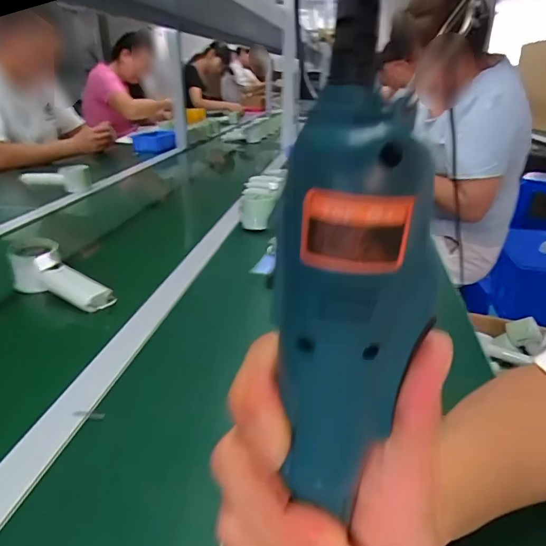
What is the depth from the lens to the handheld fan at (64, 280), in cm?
60.7
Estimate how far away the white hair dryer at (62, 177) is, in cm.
109.5
